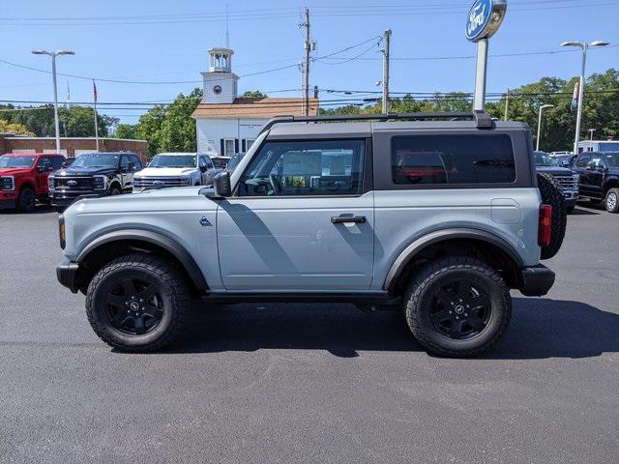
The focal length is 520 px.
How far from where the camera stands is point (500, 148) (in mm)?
4395

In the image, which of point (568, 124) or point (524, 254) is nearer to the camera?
point (524, 254)

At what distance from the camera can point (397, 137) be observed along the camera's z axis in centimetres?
443

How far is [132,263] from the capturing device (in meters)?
4.51

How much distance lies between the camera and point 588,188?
55.2 ft

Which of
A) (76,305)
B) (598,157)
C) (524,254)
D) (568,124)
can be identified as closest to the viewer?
(524,254)

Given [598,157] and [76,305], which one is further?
[598,157]

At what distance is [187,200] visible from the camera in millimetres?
4555

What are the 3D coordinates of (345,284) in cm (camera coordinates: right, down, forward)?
(31, 46, 448)

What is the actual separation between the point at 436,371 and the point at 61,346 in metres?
3.39

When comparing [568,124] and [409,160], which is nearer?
[409,160]

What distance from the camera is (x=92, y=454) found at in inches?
120

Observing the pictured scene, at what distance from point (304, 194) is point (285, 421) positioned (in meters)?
1.89

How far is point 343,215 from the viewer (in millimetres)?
4344

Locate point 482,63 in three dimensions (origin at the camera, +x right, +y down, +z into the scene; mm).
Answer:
(4362, -4264, 13102)

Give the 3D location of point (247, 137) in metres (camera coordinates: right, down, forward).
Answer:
(-6.53, -9.88, 54.31)

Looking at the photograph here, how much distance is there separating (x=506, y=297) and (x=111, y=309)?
3.43 metres

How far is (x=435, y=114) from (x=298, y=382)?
2645mm

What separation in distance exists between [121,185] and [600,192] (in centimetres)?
1523

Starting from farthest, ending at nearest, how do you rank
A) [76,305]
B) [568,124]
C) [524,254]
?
[568,124]
[76,305]
[524,254]

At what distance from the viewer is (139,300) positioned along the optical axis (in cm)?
459

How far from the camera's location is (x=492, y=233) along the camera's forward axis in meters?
4.32

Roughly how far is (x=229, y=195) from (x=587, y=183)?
1591 centimetres
